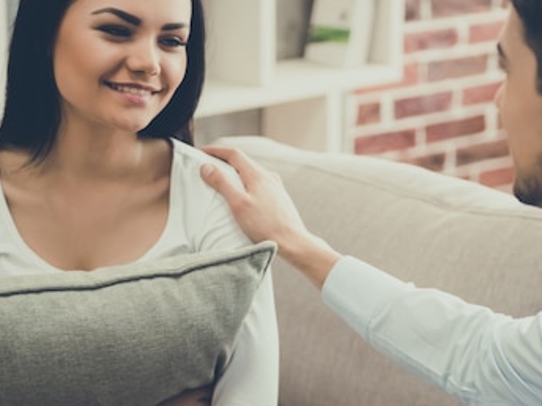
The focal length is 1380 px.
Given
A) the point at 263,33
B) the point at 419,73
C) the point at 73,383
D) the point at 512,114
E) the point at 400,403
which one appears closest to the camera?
the point at 512,114

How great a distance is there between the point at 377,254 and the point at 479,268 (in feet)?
0.63

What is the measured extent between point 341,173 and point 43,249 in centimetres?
61

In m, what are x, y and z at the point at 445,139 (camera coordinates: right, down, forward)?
(0.49, -0.18, 3.88)

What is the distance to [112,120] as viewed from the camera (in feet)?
6.28

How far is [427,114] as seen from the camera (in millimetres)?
3821

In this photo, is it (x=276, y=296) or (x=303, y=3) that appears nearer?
(x=276, y=296)

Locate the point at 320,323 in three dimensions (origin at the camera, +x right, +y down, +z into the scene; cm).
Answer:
(8, 19, 216)

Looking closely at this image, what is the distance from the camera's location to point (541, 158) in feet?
4.60

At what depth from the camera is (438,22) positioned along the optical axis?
378 cm

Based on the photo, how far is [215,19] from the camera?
3.21 meters

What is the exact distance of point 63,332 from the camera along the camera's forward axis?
170cm

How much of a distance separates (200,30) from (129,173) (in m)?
0.24

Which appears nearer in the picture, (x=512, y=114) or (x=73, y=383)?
(x=512, y=114)

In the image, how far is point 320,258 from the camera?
190 cm

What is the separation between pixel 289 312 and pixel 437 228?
28 centimetres

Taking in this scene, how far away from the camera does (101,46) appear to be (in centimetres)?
190

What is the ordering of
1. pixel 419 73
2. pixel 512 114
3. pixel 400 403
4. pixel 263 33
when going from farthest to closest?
1. pixel 419 73
2. pixel 263 33
3. pixel 400 403
4. pixel 512 114

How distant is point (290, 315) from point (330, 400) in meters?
0.17

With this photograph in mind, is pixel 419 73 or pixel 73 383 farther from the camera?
pixel 419 73

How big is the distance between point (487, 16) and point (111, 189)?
7.00ft

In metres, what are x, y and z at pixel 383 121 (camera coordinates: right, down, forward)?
(0.31, -0.22, 3.73)

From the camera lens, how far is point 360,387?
2080 millimetres
